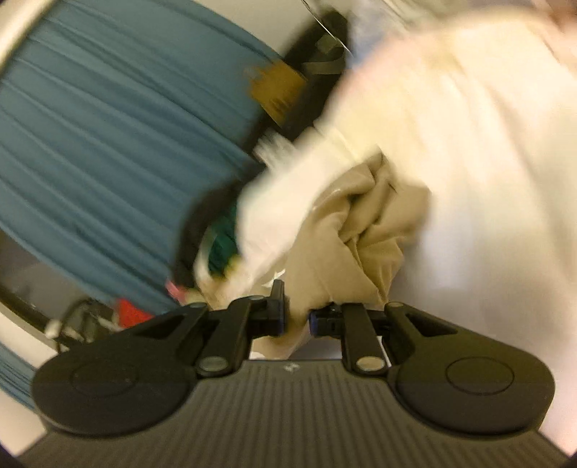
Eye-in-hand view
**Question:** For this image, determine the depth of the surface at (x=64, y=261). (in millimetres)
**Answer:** ~1060 millimetres.

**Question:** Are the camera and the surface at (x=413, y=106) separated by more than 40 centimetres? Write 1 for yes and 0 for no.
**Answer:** 0

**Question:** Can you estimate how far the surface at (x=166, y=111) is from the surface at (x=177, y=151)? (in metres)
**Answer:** ~0.246 metres.

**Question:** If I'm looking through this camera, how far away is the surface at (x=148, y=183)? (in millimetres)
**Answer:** ~1282 millimetres.

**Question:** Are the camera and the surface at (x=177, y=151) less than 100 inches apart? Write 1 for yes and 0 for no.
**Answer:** 1

